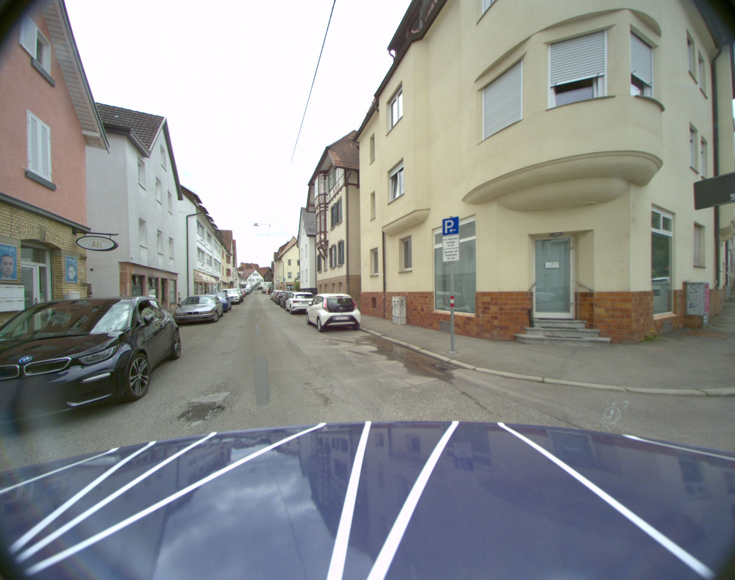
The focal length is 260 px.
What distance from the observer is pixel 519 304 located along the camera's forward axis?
6416 millimetres

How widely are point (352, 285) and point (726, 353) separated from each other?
51.1ft

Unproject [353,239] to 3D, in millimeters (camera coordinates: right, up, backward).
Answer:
(-1105, 3774, -18213)

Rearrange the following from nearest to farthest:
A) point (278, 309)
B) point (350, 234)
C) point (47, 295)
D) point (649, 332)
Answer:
point (649, 332) → point (47, 295) → point (350, 234) → point (278, 309)

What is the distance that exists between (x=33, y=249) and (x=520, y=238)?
13.5 m

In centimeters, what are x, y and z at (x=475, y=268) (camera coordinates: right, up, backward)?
(297, 69, -719)

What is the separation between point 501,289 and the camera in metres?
6.59

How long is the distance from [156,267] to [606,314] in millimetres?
20669

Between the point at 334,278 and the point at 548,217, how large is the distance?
1619 cm

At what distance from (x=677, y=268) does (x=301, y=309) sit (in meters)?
15.9

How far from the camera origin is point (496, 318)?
260 inches

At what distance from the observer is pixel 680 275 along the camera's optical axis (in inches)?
305

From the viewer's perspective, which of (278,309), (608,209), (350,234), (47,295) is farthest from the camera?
(278,309)

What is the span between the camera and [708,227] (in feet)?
31.3

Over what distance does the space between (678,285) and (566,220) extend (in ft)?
16.0

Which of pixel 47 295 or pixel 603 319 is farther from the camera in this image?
pixel 47 295

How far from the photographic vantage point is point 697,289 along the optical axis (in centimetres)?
750

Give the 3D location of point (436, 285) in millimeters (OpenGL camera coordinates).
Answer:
(2405, 270, -9230)

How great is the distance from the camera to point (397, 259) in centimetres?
1132

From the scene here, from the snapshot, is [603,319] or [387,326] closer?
[603,319]

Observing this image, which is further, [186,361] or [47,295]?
[47,295]

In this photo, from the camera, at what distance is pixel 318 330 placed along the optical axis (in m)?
9.98

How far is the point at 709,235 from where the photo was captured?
9568mm
